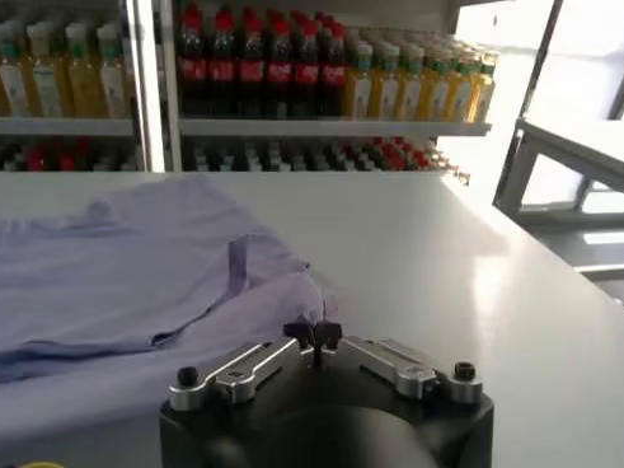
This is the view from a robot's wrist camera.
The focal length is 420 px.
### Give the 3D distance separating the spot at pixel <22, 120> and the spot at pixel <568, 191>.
Just about 251.9 centimeters.

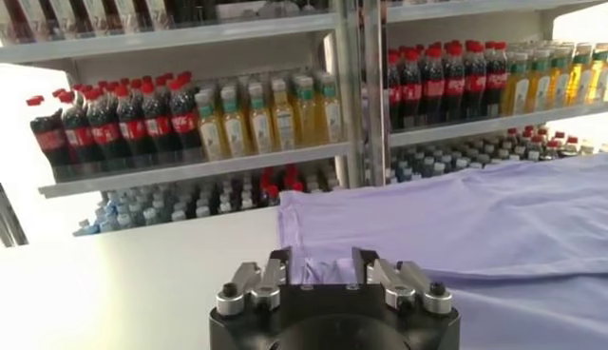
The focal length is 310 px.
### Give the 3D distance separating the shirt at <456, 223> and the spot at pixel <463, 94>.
Just about 79.2 centimeters.

